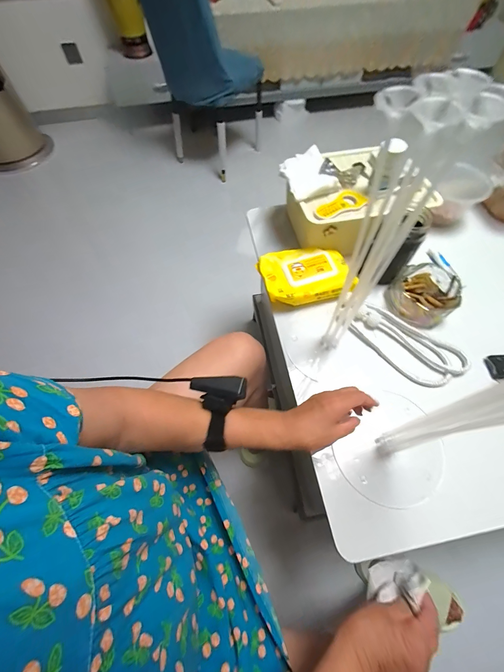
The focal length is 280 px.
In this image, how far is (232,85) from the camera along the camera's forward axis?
1.232 meters

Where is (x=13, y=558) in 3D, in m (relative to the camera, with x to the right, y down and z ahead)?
(-0.132, 0.123, 0.154)

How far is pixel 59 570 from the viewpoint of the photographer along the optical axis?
169 millimetres

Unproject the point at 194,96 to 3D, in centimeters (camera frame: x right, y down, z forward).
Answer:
(-26.3, -110.2, 127.8)

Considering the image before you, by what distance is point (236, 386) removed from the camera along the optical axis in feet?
1.134

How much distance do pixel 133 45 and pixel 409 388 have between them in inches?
80.49

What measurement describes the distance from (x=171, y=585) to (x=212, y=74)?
1627mm

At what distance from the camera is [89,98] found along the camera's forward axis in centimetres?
174.3

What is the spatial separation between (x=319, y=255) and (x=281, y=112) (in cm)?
179.0

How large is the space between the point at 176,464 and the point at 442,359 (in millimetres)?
469

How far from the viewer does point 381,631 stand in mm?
299

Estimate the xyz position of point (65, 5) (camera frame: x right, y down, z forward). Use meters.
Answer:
(-0.945, -1.675, 1.408)

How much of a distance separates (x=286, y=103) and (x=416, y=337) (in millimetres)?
1906

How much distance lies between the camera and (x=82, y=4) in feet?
4.517

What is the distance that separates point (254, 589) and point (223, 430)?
251 mm

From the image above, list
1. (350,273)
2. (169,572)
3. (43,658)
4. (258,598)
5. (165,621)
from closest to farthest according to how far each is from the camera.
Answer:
(43,658) < (165,621) < (169,572) < (258,598) < (350,273)

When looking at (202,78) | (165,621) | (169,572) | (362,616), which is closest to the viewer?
(165,621)

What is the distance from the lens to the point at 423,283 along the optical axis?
52.2cm

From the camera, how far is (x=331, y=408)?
1.138ft

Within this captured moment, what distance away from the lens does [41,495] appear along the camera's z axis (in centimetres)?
18.1

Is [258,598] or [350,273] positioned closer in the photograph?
[258,598]

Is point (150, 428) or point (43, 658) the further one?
point (150, 428)

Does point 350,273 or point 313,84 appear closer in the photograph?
point 350,273
